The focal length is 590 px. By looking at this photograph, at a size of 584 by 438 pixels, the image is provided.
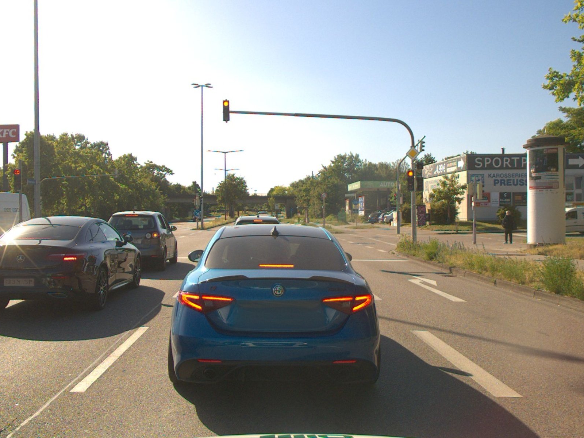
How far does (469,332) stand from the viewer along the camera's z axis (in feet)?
26.5

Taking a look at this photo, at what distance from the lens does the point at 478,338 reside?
7.65 meters

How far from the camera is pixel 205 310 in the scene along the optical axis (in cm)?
456

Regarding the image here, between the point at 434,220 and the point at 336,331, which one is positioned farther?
the point at 434,220

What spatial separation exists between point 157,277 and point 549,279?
8.79 meters

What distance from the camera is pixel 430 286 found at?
1351 centimetres

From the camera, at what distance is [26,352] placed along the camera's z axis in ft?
21.1

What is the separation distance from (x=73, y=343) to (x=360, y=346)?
12.7ft

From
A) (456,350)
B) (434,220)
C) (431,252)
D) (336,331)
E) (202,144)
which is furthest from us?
(202,144)

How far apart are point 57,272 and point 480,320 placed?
248 inches

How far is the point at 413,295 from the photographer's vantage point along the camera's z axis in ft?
38.7

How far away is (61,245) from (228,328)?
499cm

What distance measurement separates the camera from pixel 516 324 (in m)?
8.85

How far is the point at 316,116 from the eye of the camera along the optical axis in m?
24.8

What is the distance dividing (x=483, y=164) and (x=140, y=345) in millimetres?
53115

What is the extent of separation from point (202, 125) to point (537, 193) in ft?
142

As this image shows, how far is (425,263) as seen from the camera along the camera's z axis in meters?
20.1

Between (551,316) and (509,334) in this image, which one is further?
(551,316)

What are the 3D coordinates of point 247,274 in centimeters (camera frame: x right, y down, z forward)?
(-35, 41, 460)

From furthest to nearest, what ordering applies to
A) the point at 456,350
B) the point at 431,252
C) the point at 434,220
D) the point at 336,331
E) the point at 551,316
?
the point at 434,220 → the point at 431,252 → the point at 551,316 → the point at 456,350 → the point at 336,331

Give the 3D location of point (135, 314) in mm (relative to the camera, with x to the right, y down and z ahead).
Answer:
(-2422, 1408, 9085)

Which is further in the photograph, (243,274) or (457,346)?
(457,346)

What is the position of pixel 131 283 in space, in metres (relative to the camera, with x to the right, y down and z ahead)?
(-3.29, 1.25, 11.98)
